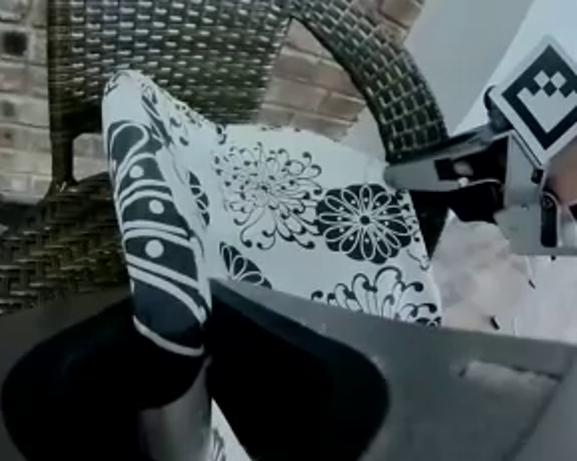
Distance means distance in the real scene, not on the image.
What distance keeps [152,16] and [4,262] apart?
26.3cm

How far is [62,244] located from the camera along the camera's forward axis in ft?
0.74

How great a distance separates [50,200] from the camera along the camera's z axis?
0.23 metres

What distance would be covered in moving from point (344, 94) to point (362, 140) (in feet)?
0.41

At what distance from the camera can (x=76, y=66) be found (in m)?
0.19

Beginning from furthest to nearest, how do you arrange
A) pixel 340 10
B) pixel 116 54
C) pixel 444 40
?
pixel 444 40 → pixel 340 10 → pixel 116 54

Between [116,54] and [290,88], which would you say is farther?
[290,88]

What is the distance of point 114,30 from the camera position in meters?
0.19

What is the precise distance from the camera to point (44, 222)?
223 millimetres

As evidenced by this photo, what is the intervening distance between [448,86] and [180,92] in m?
0.48

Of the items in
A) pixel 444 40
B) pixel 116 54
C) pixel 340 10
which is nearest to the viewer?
pixel 116 54

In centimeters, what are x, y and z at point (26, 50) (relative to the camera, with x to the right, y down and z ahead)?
(-33.9, -21.9, 24.7)

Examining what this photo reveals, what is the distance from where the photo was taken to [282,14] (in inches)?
11.47

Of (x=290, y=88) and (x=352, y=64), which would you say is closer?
(x=352, y=64)

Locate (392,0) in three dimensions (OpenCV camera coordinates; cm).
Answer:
(21.8, -39.0, 45.5)

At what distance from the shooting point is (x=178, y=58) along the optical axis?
10.30 inches

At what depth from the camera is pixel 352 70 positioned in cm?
34.2

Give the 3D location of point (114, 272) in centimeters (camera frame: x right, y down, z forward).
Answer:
(-14.6, 4.5, 24.3)

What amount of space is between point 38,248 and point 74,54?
0.18 metres

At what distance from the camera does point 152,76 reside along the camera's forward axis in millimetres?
256

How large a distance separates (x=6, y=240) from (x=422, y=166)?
0.37 metres

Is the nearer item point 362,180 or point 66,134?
point 66,134

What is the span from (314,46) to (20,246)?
1.685 feet
